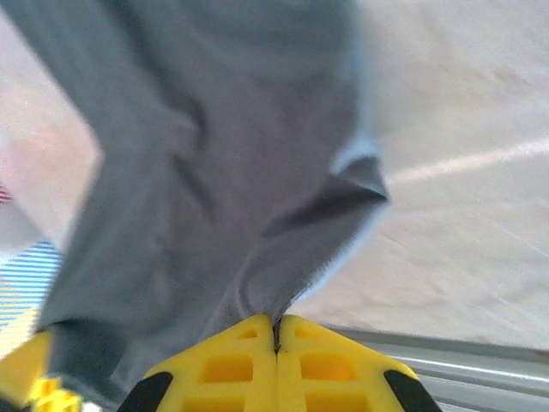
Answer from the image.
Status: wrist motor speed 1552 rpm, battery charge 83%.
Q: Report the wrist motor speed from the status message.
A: 1552 rpm
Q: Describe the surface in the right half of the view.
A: a pale, off-white, slightly shiny surface
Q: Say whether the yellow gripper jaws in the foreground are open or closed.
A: closed together
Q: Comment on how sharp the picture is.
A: The picture is rather soft and blurry, with little fine detail visible.
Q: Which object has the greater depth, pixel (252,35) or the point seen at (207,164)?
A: The point seen at (207,164), it's more distant.
